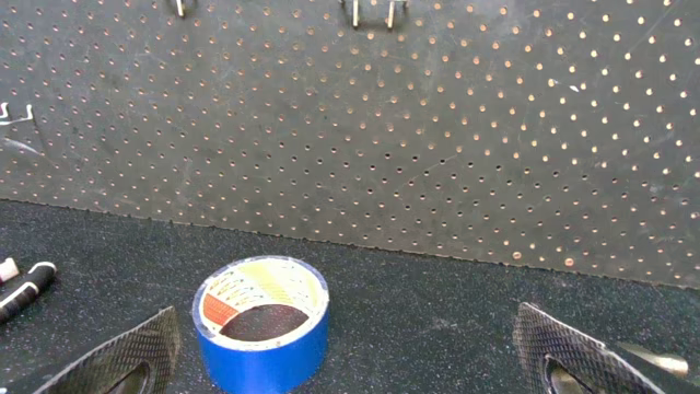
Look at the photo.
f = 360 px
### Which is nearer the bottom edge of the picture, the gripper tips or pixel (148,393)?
Pixel (148,393) is closer to the bottom edge than the gripper tips.

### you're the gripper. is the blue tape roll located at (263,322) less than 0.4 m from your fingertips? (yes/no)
yes

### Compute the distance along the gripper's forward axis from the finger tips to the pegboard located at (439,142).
Still 23.9 cm.

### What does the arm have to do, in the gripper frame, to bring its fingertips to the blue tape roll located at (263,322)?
Shift 7.2 cm to the left, 15.0 cm down and 13.4 cm forward.

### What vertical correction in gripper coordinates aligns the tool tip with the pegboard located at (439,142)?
The gripper's vertical error to the pegboard located at (439,142), expressed in its own frame, is 3.4 cm down.

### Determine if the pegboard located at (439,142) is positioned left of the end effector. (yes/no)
no

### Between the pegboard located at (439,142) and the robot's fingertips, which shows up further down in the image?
In the image, the robot's fingertips appear further down.

